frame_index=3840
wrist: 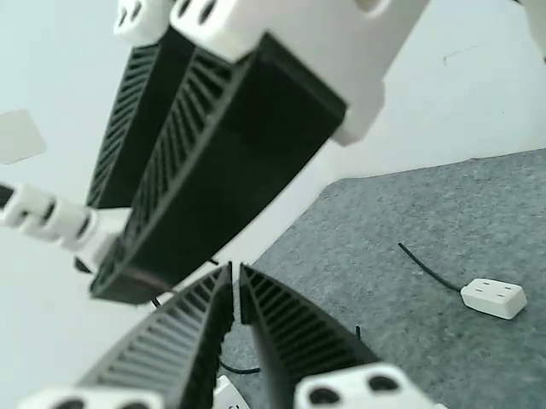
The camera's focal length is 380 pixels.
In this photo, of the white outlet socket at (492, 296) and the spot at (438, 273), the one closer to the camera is the white outlet socket at (492, 296).
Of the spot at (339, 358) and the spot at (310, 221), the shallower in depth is the spot at (339, 358).
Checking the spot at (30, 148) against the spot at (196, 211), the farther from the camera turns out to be the spot at (30, 148).
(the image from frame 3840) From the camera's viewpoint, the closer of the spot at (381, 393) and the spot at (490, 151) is the spot at (381, 393).
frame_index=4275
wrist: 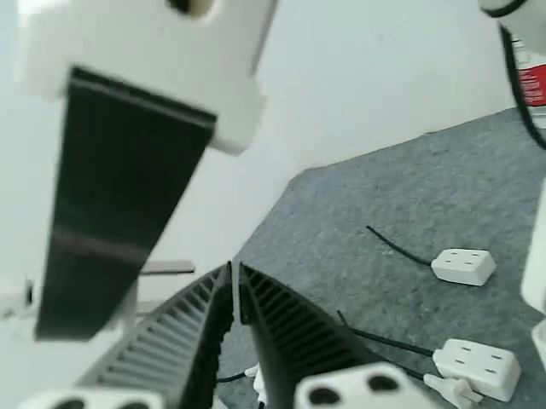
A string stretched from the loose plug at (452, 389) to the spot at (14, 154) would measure 53.8 cm.
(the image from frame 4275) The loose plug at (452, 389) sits 27.7 cm from the camera.
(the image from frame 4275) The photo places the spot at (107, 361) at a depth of 8.0 cm.
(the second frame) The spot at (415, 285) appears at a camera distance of 40.0 cm.
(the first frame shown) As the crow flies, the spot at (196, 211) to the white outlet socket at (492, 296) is 37.8 cm.
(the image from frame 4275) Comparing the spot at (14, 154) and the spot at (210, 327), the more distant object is the spot at (14, 154).
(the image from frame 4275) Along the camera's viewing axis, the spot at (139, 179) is 6.7 cm out.
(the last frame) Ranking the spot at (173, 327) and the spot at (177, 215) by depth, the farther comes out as the spot at (177, 215).
